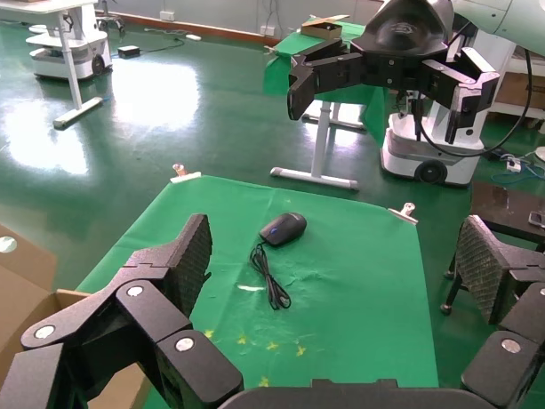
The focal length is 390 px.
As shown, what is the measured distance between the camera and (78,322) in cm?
10.0

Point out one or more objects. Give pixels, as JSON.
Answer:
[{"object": "mouse", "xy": [284, 228]}]

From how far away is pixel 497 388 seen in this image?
70mm

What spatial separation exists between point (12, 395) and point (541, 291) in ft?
0.408

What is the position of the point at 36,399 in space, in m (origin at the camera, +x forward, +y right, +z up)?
(0.078, -0.045, -0.037)

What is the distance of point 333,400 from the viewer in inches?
2.73

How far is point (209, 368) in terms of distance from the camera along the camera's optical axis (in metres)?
0.081

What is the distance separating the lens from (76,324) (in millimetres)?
99

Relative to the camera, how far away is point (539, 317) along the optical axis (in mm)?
88

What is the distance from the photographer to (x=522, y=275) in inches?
4.30

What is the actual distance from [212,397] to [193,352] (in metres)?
0.013

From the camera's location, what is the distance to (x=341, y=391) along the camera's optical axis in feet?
0.232

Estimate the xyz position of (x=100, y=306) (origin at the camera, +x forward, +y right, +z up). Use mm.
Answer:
(106, -45, -27)
